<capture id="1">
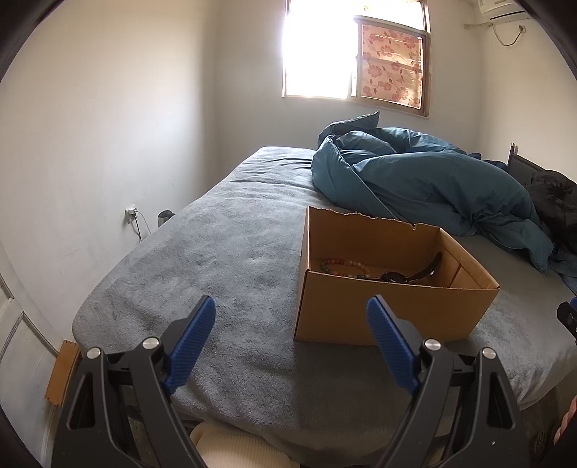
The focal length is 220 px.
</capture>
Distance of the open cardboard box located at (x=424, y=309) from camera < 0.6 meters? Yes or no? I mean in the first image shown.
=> yes
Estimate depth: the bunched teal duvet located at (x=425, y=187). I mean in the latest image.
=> As far as I can tell, the bunched teal duvet located at (x=425, y=187) is 0.62 meters from the camera.
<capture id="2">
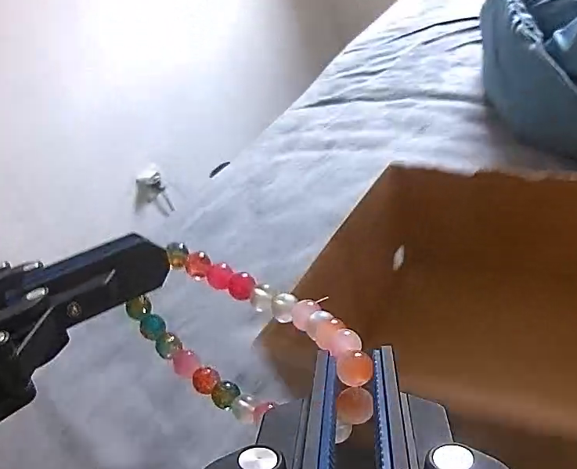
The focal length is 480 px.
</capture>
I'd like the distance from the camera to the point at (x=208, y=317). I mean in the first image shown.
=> The point at (x=208, y=317) is at a depth of 0.10 meters.
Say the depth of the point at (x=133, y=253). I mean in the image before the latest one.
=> The photo places the point at (x=133, y=253) at a depth of 0.42 meters.
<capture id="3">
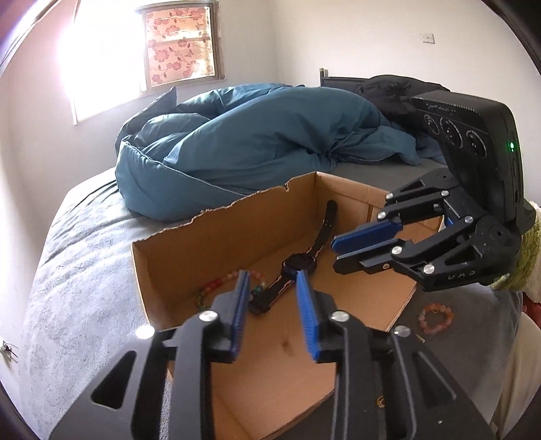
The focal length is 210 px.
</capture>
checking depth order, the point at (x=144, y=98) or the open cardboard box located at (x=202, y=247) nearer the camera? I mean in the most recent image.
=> When the point at (x=144, y=98) and the open cardboard box located at (x=202, y=247) are compared by distance to the camera, the closer is the open cardboard box located at (x=202, y=247).
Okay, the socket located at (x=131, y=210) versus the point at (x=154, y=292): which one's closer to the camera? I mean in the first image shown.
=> Depth-wise, of the socket located at (x=131, y=210) and the point at (x=154, y=292), the nearer is the point at (x=154, y=292).
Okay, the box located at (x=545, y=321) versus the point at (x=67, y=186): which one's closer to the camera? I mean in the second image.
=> For the box located at (x=545, y=321) versus the point at (x=67, y=186), closer to the camera is the box located at (x=545, y=321).
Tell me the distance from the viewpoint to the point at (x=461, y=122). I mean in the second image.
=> The depth at the point at (x=461, y=122) is 0.69 meters.
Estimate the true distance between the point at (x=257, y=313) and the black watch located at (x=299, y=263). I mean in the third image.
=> The distance of the point at (x=257, y=313) from the black watch located at (x=299, y=263) is about 0.10 meters.
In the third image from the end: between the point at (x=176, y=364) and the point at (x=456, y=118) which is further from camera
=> Comparing the point at (x=176, y=364) with the point at (x=456, y=118), the object at greater depth is the point at (x=456, y=118).
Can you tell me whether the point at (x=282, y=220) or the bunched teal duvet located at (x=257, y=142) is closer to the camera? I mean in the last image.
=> Looking at the point at (x=282, y=220) and the bunched teal duvet located at (x=257, y=142), the camera sits closer to the point at (x=282, y=220).
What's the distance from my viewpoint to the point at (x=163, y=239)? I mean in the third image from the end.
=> The photo places the point at (x=163, y=239) at a depth of 0.48 meters.
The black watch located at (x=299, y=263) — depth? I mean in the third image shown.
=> As far as I can tell, the black watch located at (x=299, y=263) is 0.30 meters from the camera.
